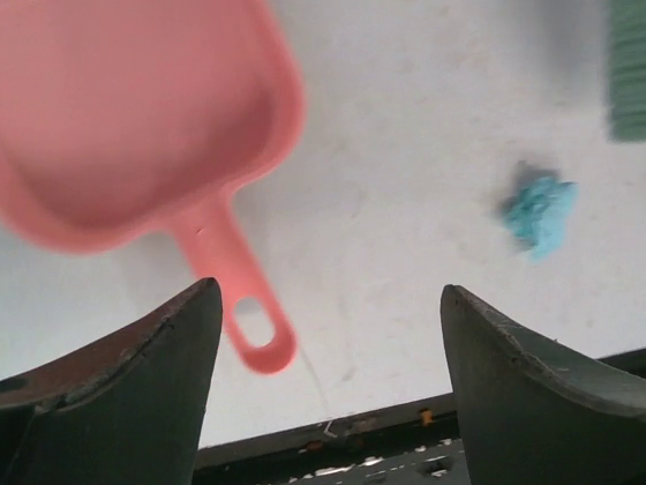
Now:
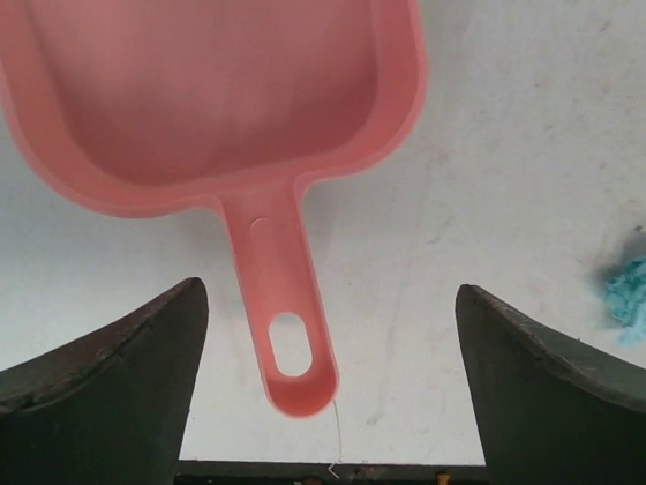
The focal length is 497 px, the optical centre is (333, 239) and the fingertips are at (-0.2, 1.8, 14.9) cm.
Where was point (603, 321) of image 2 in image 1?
[515, 246]
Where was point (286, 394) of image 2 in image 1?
[261, 360]
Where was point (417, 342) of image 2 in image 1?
[365, 302]
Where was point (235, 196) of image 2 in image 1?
[179, 216]
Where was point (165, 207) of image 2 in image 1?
[124, 238]
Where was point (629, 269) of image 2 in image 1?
[522, 197]
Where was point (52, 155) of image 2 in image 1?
[26, 220]
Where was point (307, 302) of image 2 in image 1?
[256, 284]
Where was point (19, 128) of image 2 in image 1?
out of view
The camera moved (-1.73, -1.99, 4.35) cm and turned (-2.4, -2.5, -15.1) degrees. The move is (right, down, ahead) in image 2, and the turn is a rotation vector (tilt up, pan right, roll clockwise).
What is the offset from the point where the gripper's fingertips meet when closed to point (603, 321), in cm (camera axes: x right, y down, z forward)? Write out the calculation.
Same point in image 1: (515, 246)
Lens distortion: small
Corrected for the turn = (515, 246) rotated by (2.4, 2.5, 15.1) degrees = (534, 276)
Disparity in x = 534 - 603 = -69 px
Pixels from centre = 534 - 333 = 201 px
Depth = (focal length · move right - pixels from centre · move ahead) / disparity = (497 · (-1.73) - 201 · 4.35) / (-69) = (-859.81 - 874.35) / (-69) = -1734.16 / (-69) = 25.1 cm
Right of the camera ≈ 13.8 cm
Down from the camera ≈ 4.2 cm
From the fingertips = (right, down, depth) - fingertips = (13.8, 4.2, 25.1) - (-0.2, 1.8, 14.9) = (14.0, 2.4, 10.2) cm
Between the fingers? no
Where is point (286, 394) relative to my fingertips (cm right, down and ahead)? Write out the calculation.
Same point in image 1: (261, 360)
Lens distortion: small
Corrected for the turn = (261, 360) rotated by (2.4, 2.5, 15.1) degrees = (257, 318)
Disparity in y = 318 - 394 = -76 px
Pixels from centre = 318 - 239 = 79 px
Depth = (focal length · move down - pixels from centre · move ahead) / disparity = (497 · (-1.99) - 79 · 4.35) / (-76) = (-989.03 - 343.65) / (-76) = -1332.68 / (-76) = 17.5 cm
Right of the camera = (x - centre x) · depth / focal length = (286 - 333) · 17.5 / 497 = -1.7 cm
Down from the camera = (y - centre y) · depth / focal length = (394 - 239) · 17.5 / 497 = 5.5 cm
From the fingertips = (right, down, depth) - fingertips = (-1.7, 5.5, 17.5) - (-0.2, 1.8, 14.9) = (-1.5, 3.7, 2.6) cm
Between the fingers? no
